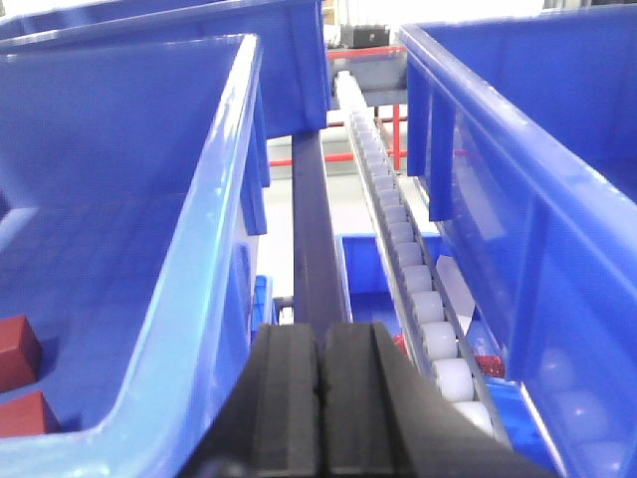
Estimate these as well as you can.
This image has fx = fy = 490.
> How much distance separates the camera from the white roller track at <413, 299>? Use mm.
418
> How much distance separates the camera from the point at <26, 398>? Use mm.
290
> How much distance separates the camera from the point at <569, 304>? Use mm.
236
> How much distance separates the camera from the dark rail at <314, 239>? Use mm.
451
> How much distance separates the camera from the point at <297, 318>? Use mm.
349
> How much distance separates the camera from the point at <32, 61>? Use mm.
493
